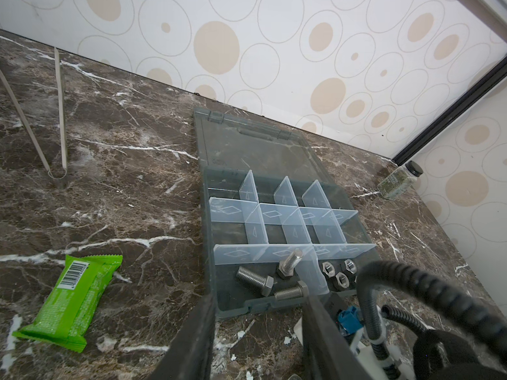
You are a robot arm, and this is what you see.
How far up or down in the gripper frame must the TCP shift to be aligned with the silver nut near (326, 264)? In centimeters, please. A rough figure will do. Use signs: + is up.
-19
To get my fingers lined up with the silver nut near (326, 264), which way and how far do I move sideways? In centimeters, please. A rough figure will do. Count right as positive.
12
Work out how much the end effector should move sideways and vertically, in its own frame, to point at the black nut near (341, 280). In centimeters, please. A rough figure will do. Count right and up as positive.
14, -21
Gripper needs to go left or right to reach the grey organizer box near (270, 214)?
right
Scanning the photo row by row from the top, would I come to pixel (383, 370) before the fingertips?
no
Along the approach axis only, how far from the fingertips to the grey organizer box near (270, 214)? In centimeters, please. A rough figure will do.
24
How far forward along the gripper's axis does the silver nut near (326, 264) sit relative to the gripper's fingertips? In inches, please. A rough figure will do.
8
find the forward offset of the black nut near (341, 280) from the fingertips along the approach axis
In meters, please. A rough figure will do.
0.20
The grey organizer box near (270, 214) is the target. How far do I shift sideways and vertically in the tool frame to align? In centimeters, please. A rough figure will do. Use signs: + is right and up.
2, -11
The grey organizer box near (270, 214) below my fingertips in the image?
no
